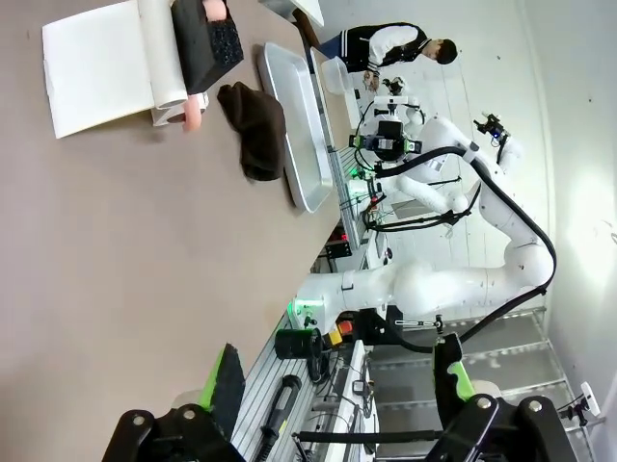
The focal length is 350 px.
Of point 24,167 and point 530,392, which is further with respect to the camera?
point 530,392

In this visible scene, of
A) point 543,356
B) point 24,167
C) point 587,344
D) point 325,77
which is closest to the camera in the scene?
point 24,167

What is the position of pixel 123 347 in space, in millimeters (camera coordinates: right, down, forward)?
(-159, 96, 262)

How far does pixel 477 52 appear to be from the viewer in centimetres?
303.6

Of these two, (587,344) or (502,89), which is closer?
(587,344)

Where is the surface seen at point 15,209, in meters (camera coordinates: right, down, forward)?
(-0.202, -0.018, 0.180)

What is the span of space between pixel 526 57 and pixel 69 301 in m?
4.08

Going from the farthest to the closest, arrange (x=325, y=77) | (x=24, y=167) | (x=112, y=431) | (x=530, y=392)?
1. (x=530, y=392)
2. (x=325, y=77)
3. (x=112, y=431)
4. (x=24, y=167)

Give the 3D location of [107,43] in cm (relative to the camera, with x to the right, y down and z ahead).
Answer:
(-15.9, -15.3, 21.5)

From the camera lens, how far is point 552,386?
2.65 meters

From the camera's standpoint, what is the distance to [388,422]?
284.2cm

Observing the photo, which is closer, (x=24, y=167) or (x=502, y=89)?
(x=24, y=167)

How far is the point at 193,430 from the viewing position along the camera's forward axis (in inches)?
3.24

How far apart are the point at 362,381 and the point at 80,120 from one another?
3.818 feet

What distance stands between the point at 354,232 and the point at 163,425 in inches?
90.42

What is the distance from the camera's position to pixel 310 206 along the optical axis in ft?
2.43

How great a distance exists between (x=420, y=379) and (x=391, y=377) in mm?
306

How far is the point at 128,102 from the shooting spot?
9.19 inches

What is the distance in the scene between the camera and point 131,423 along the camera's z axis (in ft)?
0.26

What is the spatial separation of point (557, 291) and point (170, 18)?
4146mm

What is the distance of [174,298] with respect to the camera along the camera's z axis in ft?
1.11

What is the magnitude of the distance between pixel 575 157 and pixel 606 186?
59.4cm

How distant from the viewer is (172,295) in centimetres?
33.5
